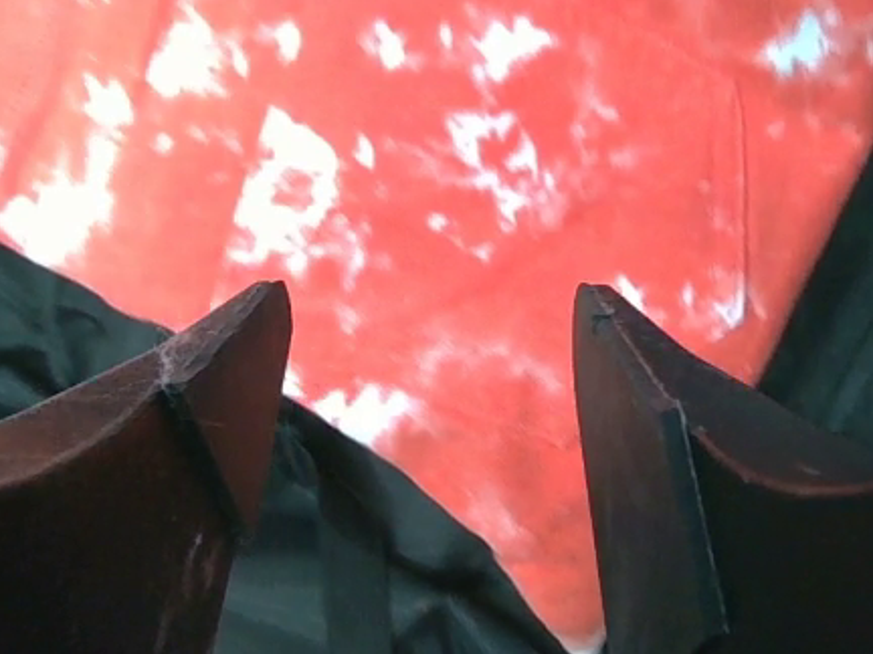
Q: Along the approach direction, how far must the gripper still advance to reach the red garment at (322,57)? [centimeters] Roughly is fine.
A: 13
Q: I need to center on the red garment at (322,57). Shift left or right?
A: left
